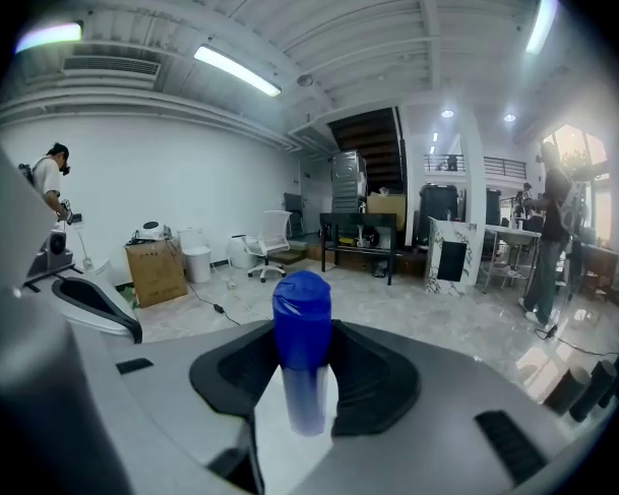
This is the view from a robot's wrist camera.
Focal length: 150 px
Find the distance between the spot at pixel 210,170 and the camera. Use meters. 2.22 m
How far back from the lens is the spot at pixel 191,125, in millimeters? 1747 mm
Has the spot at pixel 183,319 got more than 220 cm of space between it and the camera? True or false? false
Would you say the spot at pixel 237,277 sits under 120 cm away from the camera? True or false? false
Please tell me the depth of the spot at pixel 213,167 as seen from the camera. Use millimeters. 2254 mm
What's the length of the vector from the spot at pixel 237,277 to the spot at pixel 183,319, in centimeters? 104 cm
